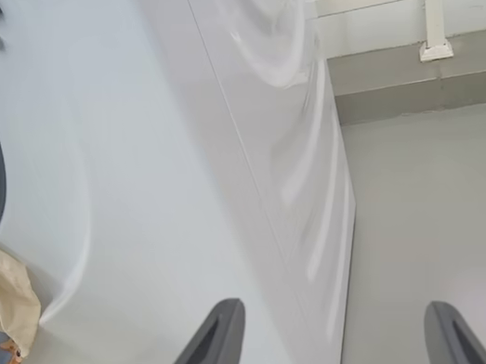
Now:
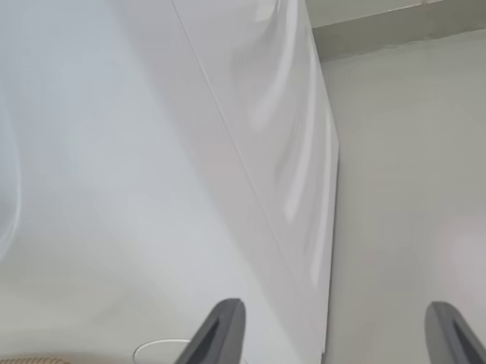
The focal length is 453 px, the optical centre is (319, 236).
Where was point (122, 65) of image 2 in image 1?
[187, 162]
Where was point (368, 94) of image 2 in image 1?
[385, 157]
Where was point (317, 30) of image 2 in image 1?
[339, 97]
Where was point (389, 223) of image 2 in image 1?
[401, 282]
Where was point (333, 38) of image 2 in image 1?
[353, 105]
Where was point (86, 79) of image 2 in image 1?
[157, 170]
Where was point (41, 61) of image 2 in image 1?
[122, 156]
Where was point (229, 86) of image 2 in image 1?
[266, 169]
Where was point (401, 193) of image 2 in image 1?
[413, 254]
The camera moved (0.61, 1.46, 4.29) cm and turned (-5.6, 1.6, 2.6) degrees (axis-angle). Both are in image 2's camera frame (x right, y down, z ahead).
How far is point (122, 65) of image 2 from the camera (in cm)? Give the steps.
Same point in image 1: (187, 162)
Lens distortion: small
Without the rotation = (187, 162) rotated by (5.6, -1.6, -2.6) degrees = (166, 121)
Disparity in y = 121 - 65 = 56 px
Pixels from centre = 121 - 236 = -115 px
Depth = (focal length * move down - pixels from centre * move ahead) / disparity = (453 * 1.46 - (-115) * 4.29) / 56 = (661.38 - (-493.35)) / 56 = 1154.73 / 56 = 20.6 cm
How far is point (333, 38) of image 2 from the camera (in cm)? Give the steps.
Same point in image 1: (353, 105)
Lens distortion: small
Without the rotation = (353, 105) rotated by (5.6, -1.6, -2.6) degrees = (334, 55)
Disparity in y = 55 - 38 = 17 px
Pixels from centre = 55 - 236 = -181 px
Depth = (focal length * move down - pixels from centre * move ahead) / disparity = (453 * 1.46 - (-181) * 4.29) / 17 = (661.38 - (-776.49)) / 17 = 1437.87 / 17 = 84.6 cm
